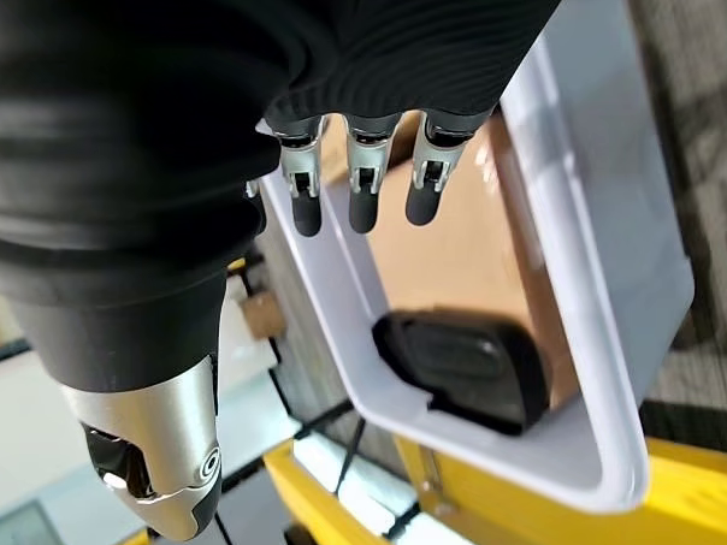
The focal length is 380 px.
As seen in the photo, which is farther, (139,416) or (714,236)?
(714,236)

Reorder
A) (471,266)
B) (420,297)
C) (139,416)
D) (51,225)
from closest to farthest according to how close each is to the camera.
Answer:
(51,225)
(139,416)
(471,266)
(420,297)

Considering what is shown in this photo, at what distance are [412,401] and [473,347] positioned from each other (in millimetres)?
163

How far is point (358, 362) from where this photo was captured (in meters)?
0.589

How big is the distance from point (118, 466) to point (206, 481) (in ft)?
0.066

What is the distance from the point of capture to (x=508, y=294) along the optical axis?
0.383 meters

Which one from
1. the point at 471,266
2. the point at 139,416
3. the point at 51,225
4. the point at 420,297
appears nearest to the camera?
the point at 51,225

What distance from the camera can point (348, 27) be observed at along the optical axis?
6.4 cm

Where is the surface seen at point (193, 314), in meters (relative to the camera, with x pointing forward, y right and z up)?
(0.067, -0.031, -0.008)

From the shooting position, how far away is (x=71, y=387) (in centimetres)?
6.5

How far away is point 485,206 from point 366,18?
0.323 metres

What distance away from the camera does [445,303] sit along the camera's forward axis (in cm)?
45.9

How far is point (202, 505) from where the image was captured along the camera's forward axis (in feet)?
0.293

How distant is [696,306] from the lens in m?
0.570

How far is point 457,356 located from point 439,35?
40.7 cm

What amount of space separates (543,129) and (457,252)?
186mm

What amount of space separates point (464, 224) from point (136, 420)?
362 millimetres

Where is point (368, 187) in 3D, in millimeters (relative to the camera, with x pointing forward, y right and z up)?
(165, 2, 37)

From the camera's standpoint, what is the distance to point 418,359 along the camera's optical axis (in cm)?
51.2

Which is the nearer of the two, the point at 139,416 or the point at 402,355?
the point at 139,416

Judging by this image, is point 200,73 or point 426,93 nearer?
point 200,73

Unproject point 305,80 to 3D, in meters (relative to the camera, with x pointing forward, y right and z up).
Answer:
(0.070, -0.011, 0.035)

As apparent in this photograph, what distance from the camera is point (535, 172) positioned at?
0.820ft
